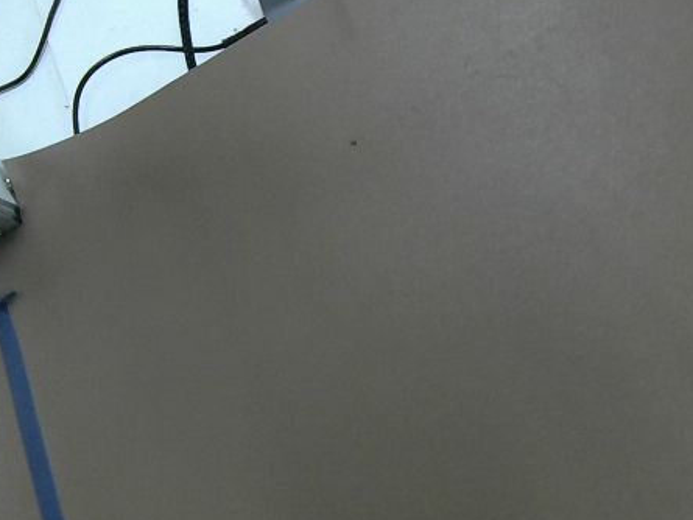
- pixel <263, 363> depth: 30.6 cm
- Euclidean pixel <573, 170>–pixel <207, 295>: 16.5 cm
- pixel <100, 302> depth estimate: 33.6 cm
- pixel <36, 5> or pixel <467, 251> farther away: Pixel <36, 5>
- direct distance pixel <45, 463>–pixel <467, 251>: 20.8 cm
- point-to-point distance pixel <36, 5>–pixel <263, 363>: 38.9 cm
